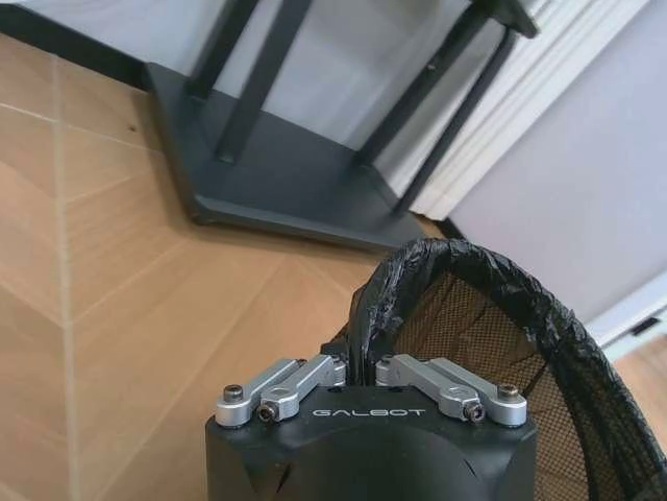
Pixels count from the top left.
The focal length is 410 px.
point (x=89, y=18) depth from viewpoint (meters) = 0.755
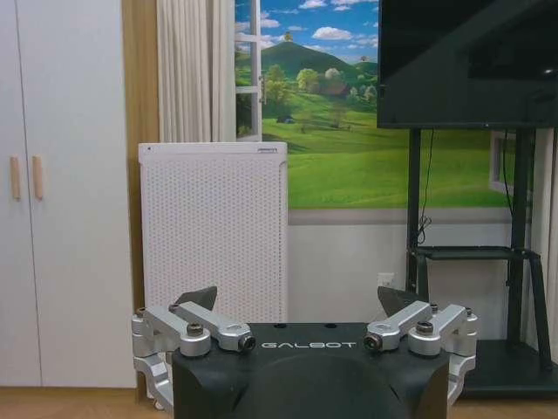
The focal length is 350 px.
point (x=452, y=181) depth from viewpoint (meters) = 1.730
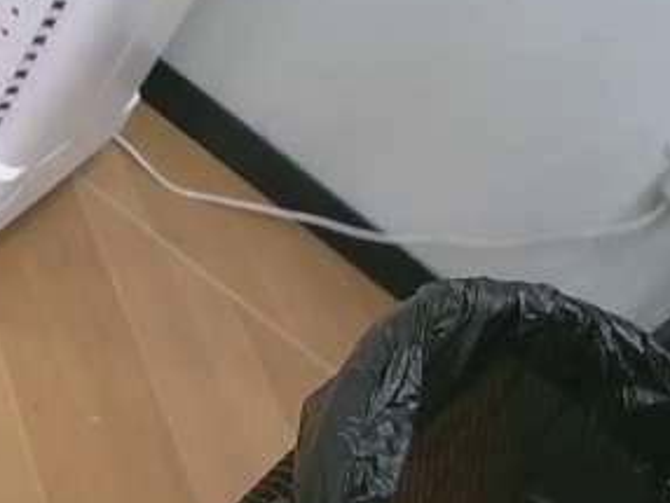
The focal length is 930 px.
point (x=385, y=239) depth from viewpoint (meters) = 1.136
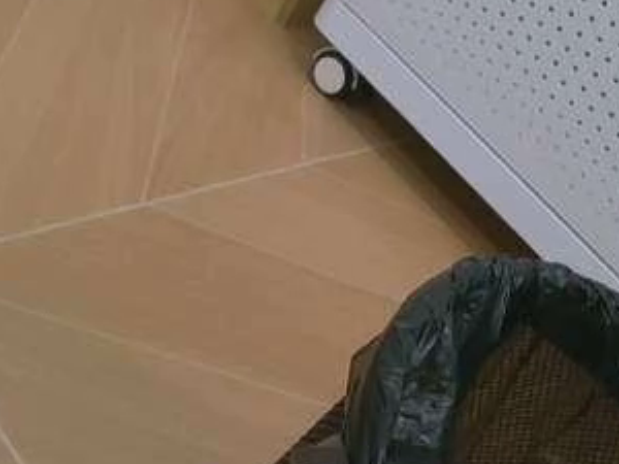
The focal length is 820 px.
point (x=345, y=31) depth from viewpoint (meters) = 0.849
